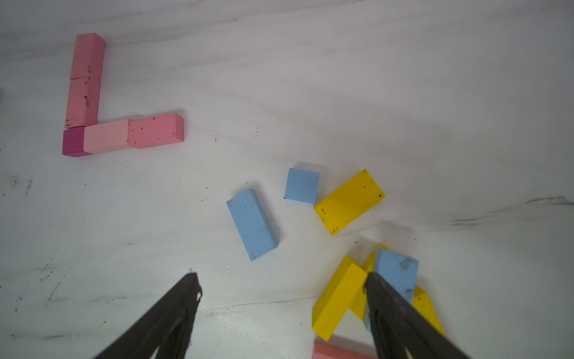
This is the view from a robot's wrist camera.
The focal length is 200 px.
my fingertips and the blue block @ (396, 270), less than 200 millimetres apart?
yes
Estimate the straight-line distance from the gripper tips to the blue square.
112 millimetres.
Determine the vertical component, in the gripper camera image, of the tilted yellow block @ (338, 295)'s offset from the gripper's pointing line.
A correction of 71 millimetres down.
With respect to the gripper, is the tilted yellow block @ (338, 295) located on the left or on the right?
Right, I think.
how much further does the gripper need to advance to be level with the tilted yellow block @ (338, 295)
About 43 millimetres.
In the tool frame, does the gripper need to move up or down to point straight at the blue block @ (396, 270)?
It's down in the gripper's frame.
